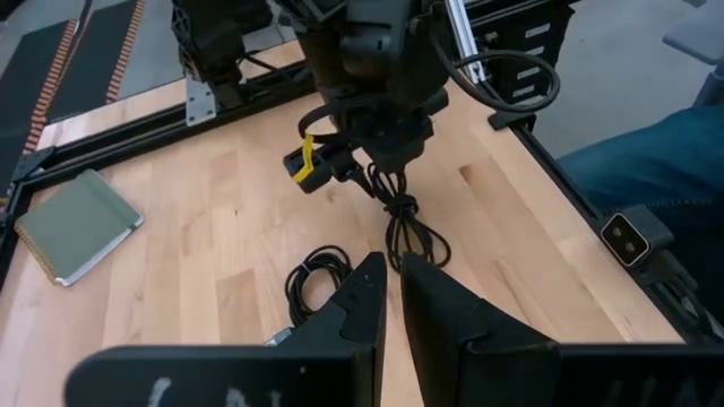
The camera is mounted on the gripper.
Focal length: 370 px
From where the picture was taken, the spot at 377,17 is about 25.2cm away.
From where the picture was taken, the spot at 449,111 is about 53.3cm away.
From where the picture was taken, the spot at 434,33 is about 26.3cm away.
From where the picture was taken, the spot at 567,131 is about 154.7cm away.
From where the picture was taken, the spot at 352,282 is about 8.2cm away.
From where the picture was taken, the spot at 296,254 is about 44.3cm away.
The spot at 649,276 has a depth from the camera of 33.5cm.
